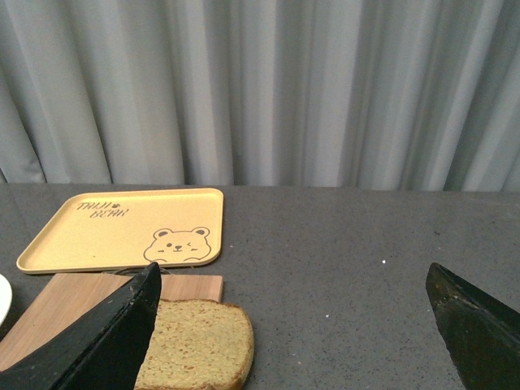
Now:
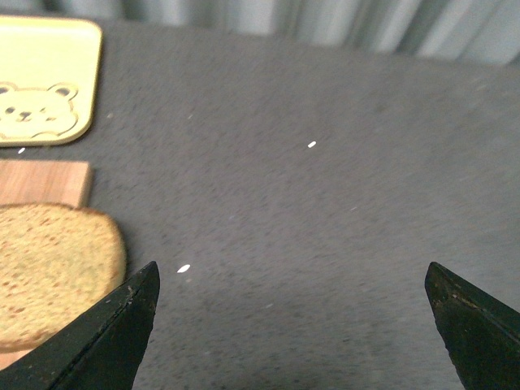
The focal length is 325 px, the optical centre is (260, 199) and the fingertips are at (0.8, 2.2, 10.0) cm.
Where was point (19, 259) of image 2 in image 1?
[188, 334]
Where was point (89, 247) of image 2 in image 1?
[232, 328]
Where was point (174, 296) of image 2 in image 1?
[289, 375]
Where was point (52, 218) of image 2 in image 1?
[206, 309]
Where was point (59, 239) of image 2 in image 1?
[212, 322]
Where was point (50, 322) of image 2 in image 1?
[210, 377]
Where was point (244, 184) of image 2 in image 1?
[333, 291]
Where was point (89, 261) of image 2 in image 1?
[232, 338]
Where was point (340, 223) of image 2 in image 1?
[419, 322]
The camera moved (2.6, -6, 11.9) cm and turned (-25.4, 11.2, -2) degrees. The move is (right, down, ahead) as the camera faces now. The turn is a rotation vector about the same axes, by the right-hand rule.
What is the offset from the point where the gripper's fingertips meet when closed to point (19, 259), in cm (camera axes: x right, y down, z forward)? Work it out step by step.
Same point in image 1: (188, 334)
Lens distortion: small
Without the rotation = (188, 334) rotated by (25.4, -11.2, 2) degrees = (123, 182)
Parallax in x = 123 − 19 = 104 px
Pixels from centre = 123 − 260 = -137 px
Depth = (focal length × move right − pixels from centre × move ahead) ÷ parallax = (325 × 2.6 − (-137) × 11.9) ÷ 104 = (845 − (-1630.3)) ÷ 104 = 2475.3 ÷ 104 = 23.8 cm
Right of the camera ≈ -17.9 cm
Down from the camera ≈ 4.5 cm
Offset = (right, down, depth) − fingertips = (-17.9, 4.5, 23.8) − (0.8, 2.2, 10.0) = (-18.7, 2.3, 13.8) cm
If I closed now, would that point be between the fingertips? no
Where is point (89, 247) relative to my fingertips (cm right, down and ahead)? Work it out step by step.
Same point in image 1: (232, 328)
Lens distortion: small
Without the rotation = (232, 328) rotated by (25.4, -11.2, 2) degrees = (167, 177)
Parallax in x = 167 − 89 = 78 px
Pixels from centre = 167 − 260 = -93 px
Depth = (focal length × move right − pixels from centre × move ahead) ÷ parallax = (325 × 2.6 − (-93) × 11.9) ÷ 78 = (845 − (-1106.7)) ÷ 78 = 1951.7 ÷ 78 = 25.0 cm
Right of the camera = (x − centre x) × depth ÷ focal length = (89 − 260) × 25.0 ÷ 325 = -13.2 cm
Down from the camera = (y − centre y) × depth ÷ focal length = (247 − 199) × 25.0 ÷ 325 = 3.7 cm
Offset = (right, down, depth) − fingertips = (-13.2, 3.7, 25.0) − (0.8, 2.2, 10.0) = (-14.0, 1.5, 15.0) cm
If I closed now, would that point be between the fingertips? no
